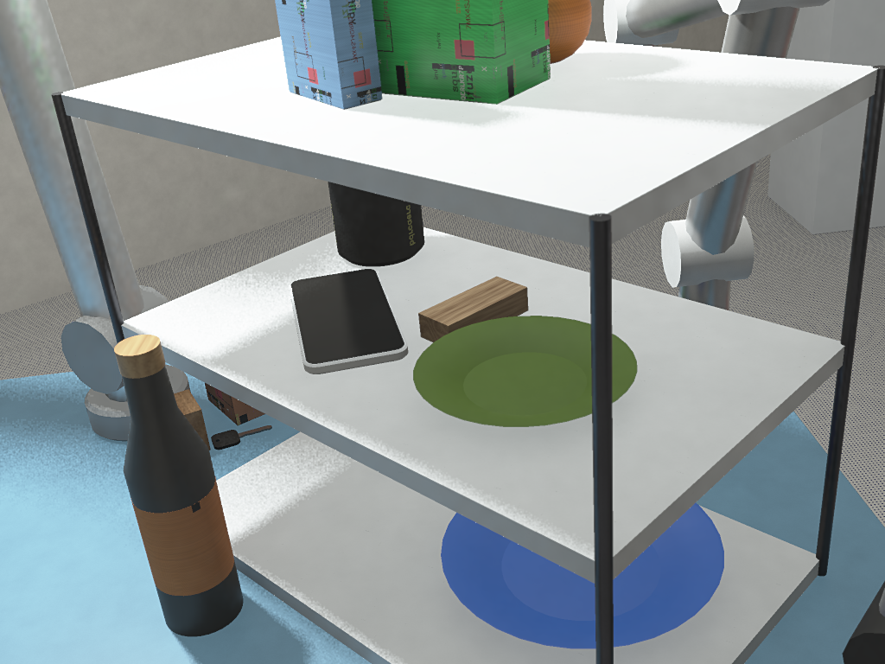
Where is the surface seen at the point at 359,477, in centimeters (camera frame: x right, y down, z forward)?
(-7.4, 12.9, 87.4)

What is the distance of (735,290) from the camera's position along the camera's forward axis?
300.1 cm

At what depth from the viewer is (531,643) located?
683mm

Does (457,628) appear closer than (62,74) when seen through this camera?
Yes

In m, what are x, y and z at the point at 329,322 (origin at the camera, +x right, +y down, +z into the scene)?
(-0.083, -0.007, 0.725)

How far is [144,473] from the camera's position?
67.3 cm

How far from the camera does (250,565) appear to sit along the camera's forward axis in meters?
0.781

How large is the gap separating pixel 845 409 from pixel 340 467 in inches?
16.99

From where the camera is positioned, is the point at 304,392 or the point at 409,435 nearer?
the point at 409,435

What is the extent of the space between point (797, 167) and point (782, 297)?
67.3 cm

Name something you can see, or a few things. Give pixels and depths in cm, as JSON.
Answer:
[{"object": "plate", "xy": [518, 371], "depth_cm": 64.8}, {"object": "block", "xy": [474, 308], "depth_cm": 70.2}]

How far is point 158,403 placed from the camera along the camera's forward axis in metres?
0.664

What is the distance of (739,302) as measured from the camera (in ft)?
9.621

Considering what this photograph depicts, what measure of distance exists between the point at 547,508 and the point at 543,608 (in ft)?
0.690

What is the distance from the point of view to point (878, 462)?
2.190 meters

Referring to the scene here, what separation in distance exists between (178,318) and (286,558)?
8.17 inches

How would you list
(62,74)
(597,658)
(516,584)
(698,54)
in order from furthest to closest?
(62,74) > (516,584) > (698,54) > (597,658)

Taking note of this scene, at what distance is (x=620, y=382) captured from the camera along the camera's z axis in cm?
60.5
